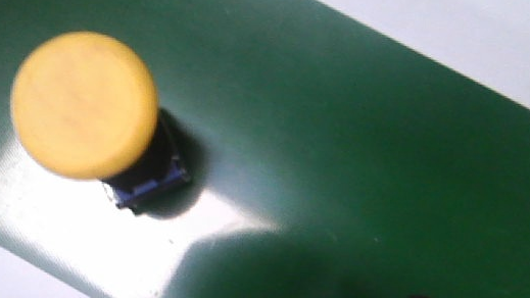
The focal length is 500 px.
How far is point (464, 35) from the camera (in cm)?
27.1
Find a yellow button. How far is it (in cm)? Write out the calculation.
Pixel: (84, 99)
Opposite edges: (11, 105), (157, 105)
Span in the image = 157 - 11 = 146 px
True span ~ 3.5 cm
Distance from the camera = focal length * true span / span in the image = 500 * 3.5 / 146 = 12.0 cm
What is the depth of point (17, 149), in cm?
20.1
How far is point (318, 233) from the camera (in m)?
0.197
